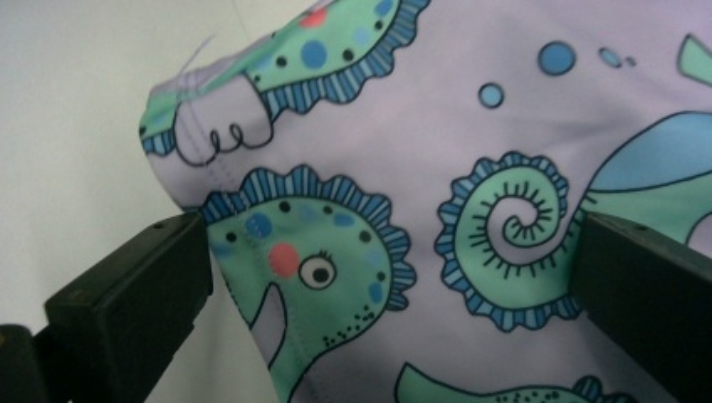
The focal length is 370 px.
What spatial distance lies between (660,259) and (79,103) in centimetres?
17.0

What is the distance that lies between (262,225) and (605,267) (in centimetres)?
7.4

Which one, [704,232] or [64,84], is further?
[64,84]

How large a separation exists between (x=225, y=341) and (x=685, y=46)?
14.5cm

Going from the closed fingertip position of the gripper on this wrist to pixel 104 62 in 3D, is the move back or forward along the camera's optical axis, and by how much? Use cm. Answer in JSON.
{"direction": "forward", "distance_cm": 2.0}

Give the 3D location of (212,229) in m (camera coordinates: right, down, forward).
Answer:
(-0.035, 0.007, 0.089)

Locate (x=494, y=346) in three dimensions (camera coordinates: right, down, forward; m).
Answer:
(0.034, 0.035, 0.088)

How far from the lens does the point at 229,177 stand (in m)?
0.085

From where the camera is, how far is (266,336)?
0.310 feet

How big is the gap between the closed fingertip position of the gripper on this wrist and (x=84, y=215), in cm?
9.9

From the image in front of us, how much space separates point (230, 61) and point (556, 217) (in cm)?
9.0

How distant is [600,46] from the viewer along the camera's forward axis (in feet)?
0.288

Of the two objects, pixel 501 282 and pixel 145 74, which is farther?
pixel 145 74

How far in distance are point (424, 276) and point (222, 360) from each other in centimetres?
6.4

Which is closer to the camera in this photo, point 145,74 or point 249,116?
point 249,116

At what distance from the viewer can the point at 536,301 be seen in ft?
0.283

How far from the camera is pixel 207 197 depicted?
8.4cm

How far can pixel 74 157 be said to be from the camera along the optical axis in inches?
4.93

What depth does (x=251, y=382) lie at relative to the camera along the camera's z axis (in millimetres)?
103

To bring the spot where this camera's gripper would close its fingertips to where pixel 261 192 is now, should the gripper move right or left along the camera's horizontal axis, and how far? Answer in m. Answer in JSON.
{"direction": "left", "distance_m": 0.032}

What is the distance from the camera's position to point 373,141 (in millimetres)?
89

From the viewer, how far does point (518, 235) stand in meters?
0.086

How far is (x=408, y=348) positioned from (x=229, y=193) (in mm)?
58

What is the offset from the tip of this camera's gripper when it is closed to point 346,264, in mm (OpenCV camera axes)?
(-11, 7, -21)

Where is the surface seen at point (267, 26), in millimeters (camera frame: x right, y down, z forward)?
(-31, -63, 131)
